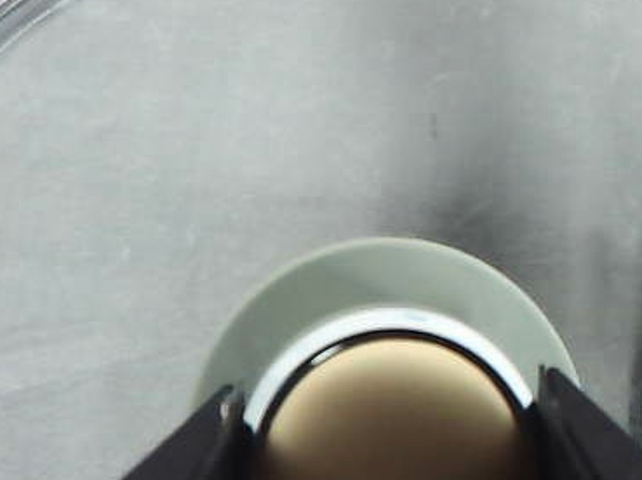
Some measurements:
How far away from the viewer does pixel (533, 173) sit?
In this image, the depth of pixel (533, 173) is roughly 458mm.

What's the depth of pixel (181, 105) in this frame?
In camera coordinates, pixel (181, 105) has a depth of 486mm.

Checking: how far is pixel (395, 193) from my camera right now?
Pixel (395, 193) has a depth from the camera of 462mm.

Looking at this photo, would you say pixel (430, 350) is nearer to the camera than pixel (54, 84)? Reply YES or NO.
YES

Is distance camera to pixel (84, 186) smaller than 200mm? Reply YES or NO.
NO

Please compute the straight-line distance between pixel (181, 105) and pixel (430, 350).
The Euclidean distance from pixel (181, 105) to pixel (430, 350) measures 407mm.

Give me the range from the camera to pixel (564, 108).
Pixel (564, 108) has a depth from the camera of 465mm.

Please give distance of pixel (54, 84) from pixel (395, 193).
From pixel (54, 84) to pixel (395, 193) it is 217mm.

